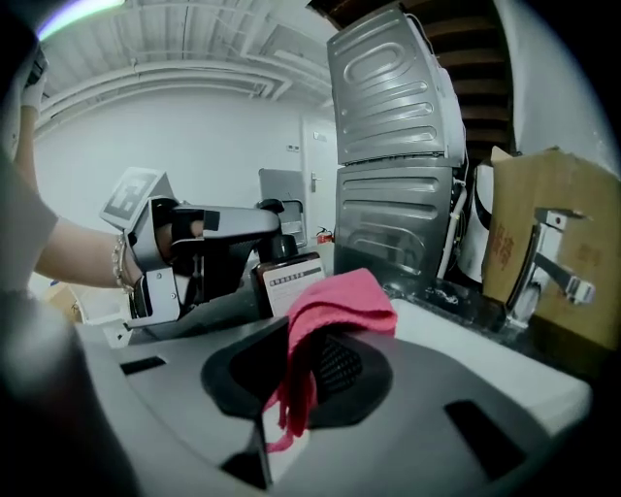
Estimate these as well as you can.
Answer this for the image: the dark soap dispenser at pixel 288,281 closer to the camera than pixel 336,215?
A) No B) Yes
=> B)
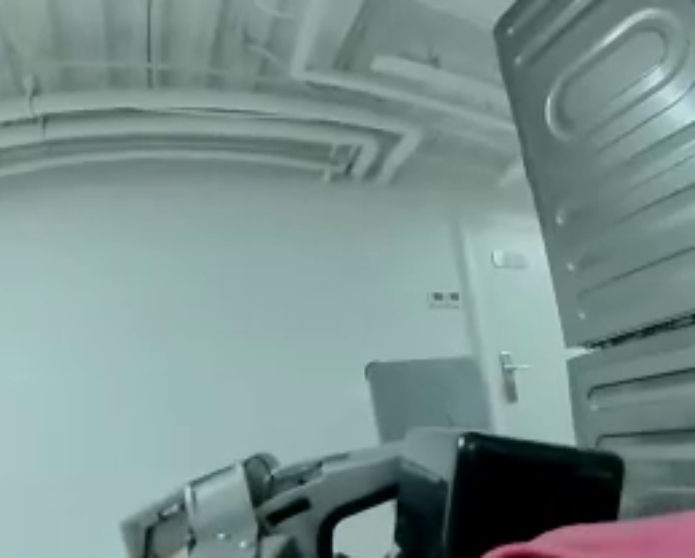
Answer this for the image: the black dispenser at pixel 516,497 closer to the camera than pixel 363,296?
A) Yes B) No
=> A)
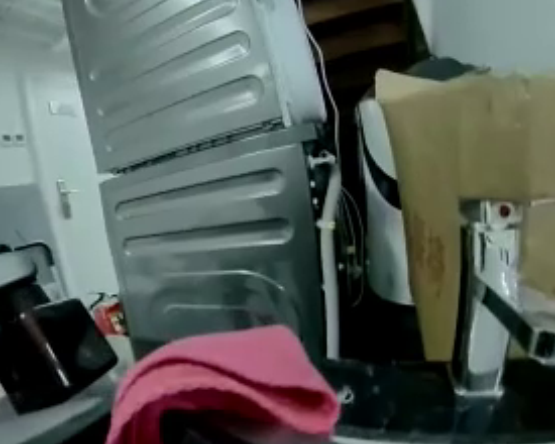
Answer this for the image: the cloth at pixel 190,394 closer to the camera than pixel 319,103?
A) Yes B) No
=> A)
